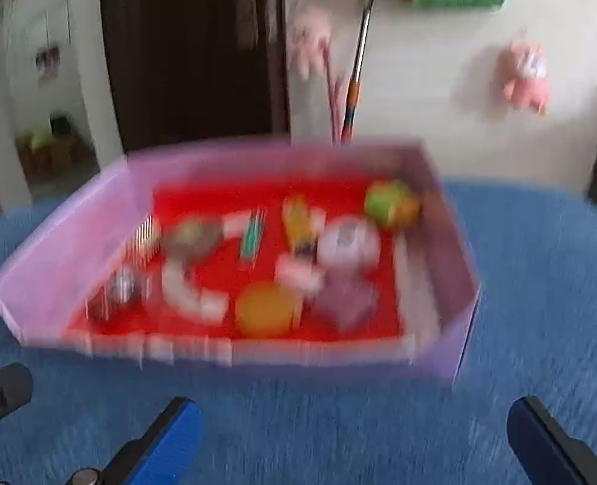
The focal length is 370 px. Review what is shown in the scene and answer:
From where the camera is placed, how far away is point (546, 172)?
3.867 ft

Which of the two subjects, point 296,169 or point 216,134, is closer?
point 296,169

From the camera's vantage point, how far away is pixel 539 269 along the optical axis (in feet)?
0.858

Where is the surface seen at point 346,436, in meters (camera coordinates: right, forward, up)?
(0.022, 0.166, -0.097)

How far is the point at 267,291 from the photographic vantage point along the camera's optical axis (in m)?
0.243

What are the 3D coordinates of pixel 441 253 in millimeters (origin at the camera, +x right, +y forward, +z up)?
(90, 224, -6)

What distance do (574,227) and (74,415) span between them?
47.5 cm

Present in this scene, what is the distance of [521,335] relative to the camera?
0.673 feet

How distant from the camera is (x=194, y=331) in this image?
0.241 meters

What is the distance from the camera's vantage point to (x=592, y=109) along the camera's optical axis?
3.286ft

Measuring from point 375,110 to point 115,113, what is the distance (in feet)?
3.287

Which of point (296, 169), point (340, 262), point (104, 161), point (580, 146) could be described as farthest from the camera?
point (104, 161)

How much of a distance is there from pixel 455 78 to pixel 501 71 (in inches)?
6.77

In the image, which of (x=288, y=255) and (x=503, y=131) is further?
(x=503, y=131)

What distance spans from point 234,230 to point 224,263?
0.050 metres

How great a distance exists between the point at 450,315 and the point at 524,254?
5.67 inches

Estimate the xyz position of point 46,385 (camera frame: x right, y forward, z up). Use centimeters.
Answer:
(-18.8, 21.0, -9.3)

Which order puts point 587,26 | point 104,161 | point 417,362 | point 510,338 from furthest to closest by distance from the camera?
point 104,161 → point 587,26 → point 510,338 → point 417,362

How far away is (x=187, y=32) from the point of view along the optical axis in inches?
35.80

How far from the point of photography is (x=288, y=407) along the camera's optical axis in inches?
7.29

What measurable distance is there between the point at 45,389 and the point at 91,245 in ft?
0.504

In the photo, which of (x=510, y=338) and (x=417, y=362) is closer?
(x=417, y=362)

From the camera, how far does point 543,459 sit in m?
0.065
